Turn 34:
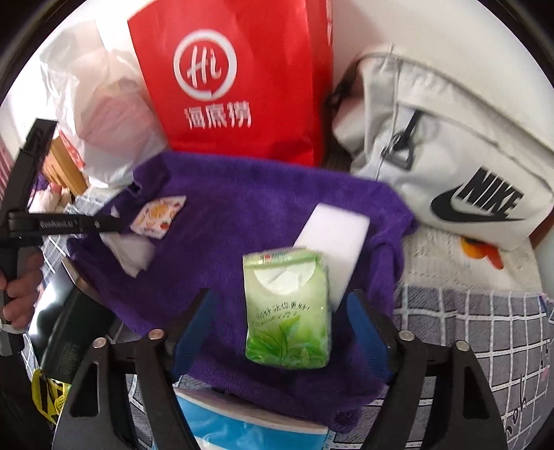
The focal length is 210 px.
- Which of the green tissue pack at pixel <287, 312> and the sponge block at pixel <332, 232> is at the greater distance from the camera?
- The sponge block
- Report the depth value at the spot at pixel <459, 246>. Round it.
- Roughly 7 in
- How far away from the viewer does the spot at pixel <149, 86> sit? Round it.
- Roughly 8 in
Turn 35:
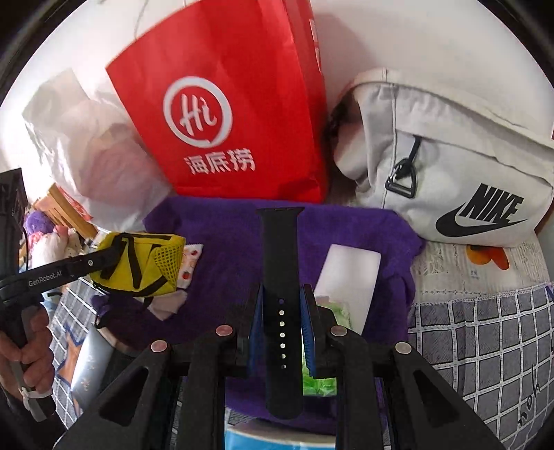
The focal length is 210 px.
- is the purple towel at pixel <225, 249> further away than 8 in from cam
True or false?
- True
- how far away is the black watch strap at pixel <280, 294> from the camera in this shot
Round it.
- Roughly 4 in
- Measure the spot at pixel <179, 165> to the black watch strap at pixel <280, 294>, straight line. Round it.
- Roughly 9 in
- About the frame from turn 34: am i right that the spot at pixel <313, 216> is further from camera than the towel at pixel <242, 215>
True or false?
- False
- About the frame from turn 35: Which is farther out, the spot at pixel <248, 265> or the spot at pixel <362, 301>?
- The spot at pixel <248, 265>
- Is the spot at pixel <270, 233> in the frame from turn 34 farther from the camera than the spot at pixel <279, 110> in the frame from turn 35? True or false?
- True
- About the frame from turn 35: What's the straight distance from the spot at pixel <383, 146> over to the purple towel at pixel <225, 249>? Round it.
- Roughly 8 in
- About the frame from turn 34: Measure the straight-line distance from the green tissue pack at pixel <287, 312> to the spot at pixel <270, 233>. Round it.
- Roughly 4 in
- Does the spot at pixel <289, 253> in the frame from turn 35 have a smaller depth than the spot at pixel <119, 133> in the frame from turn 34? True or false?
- True
